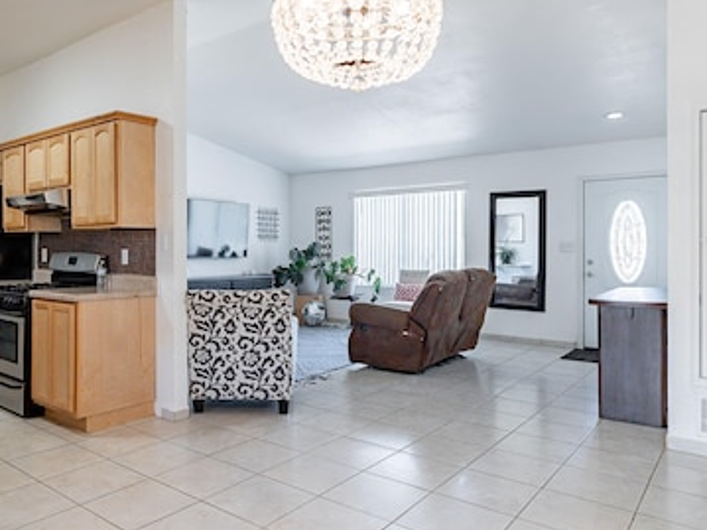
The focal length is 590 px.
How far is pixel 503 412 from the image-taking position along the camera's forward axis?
445 cm

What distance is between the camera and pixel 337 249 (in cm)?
950

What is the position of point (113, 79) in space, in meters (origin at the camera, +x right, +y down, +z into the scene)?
(-1.86, -1.43, 4.31)

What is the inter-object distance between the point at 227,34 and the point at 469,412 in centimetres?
358

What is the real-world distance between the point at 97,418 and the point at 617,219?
6054 millimetres

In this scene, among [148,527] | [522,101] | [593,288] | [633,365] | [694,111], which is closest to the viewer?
[148,527]

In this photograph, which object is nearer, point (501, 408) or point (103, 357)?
point (103, 357)

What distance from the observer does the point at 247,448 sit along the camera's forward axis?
3455 mm

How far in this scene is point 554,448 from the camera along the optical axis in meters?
3.70

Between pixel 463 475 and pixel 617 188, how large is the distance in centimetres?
511

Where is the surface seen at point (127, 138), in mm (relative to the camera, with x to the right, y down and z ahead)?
(-1560, -866, 3850)

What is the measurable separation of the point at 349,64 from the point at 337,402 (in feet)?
10.0

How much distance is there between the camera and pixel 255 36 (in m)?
4.91

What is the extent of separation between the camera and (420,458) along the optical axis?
3445 millimetres

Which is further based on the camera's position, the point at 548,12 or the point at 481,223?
the point at 481,223

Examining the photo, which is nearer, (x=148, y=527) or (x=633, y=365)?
(x=148, y=527)

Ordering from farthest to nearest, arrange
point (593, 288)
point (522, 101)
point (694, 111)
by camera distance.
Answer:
point (593, 288)
point (522, 101)
point (694, 111)

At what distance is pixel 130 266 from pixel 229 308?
0.85m

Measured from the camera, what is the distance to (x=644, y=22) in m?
4.57

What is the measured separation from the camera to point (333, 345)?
7.21 meters

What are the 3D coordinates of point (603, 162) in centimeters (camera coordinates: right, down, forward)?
(287, -121, 722)

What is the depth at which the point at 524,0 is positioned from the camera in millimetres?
4272

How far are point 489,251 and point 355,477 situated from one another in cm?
539
